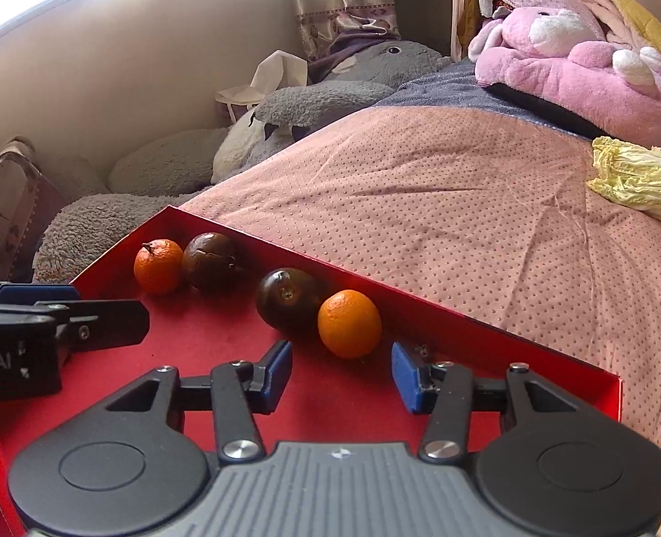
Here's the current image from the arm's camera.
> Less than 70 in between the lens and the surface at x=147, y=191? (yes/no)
yes
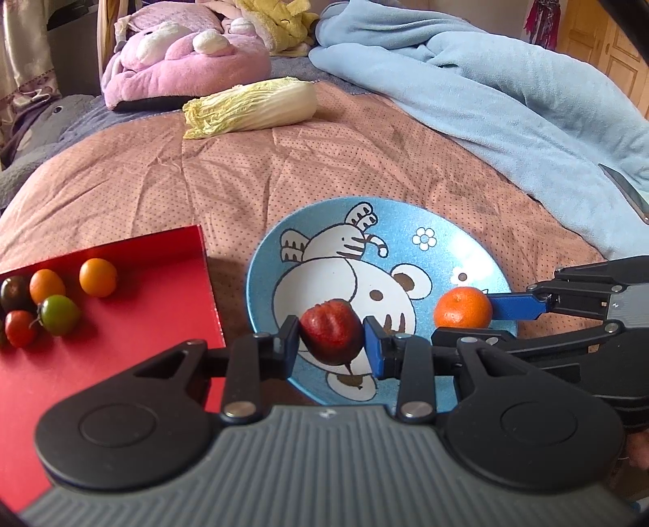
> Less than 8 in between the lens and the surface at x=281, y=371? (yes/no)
yes
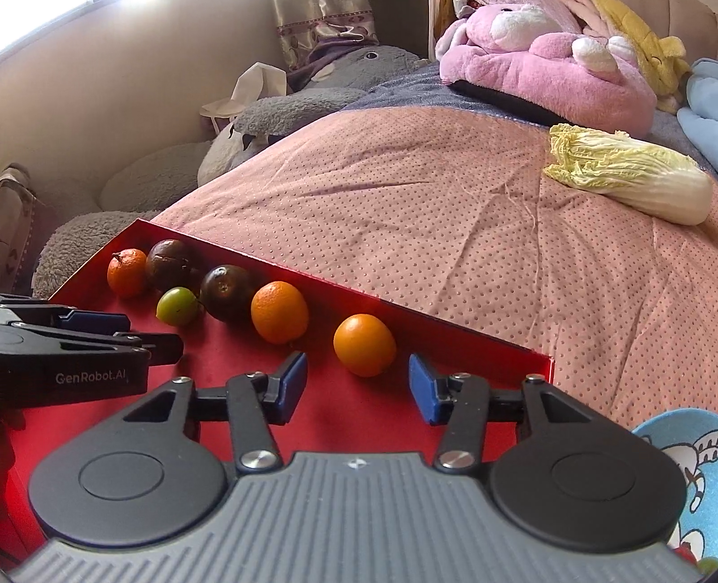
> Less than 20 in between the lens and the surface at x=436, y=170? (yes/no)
yes
